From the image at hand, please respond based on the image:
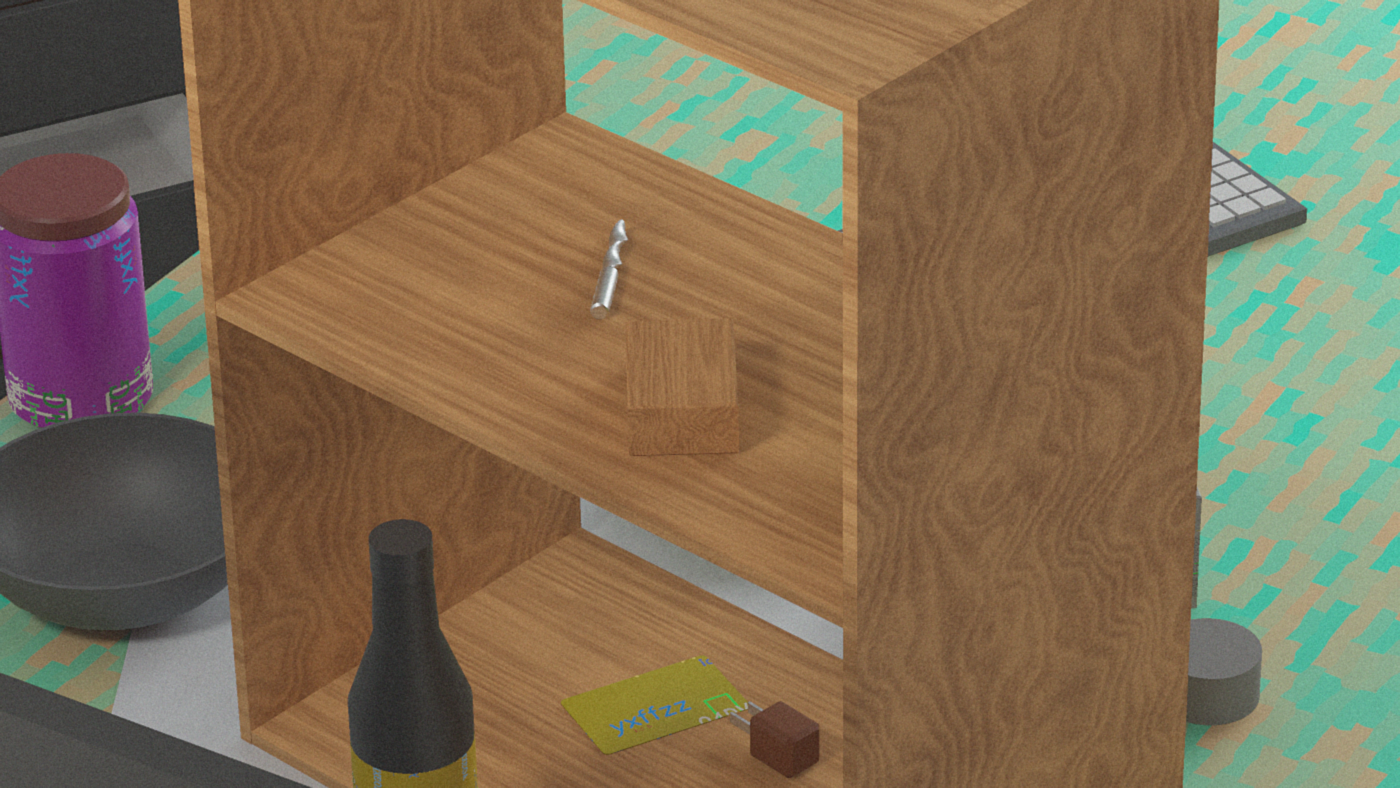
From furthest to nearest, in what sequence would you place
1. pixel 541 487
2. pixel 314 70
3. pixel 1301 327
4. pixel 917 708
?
pixel 1301 327, pixel 541 487, pixel 314 70, pixel 917 708

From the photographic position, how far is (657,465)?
223.8cm

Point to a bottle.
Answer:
(409, 676)

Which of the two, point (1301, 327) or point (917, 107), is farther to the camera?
point (1301, 327)

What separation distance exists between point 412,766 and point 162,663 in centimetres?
31.8

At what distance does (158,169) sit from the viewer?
404.4cm

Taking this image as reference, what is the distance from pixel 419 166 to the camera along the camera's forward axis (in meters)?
2.448

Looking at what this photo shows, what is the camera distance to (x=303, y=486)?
2469 millimetres

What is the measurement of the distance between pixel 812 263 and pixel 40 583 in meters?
0.460

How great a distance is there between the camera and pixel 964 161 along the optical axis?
2.064m

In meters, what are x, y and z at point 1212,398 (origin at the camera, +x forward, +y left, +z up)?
(2.779, -0.295, -0.003)

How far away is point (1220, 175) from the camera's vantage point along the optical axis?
116.60 inches

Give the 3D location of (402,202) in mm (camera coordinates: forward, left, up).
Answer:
(2445, 151, 97)

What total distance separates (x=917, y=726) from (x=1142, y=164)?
27.5 cm

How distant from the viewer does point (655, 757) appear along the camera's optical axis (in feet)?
8.149

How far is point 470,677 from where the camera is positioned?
8.351 ft

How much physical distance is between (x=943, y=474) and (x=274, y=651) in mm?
496

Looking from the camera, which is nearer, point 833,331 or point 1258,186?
point 833,331
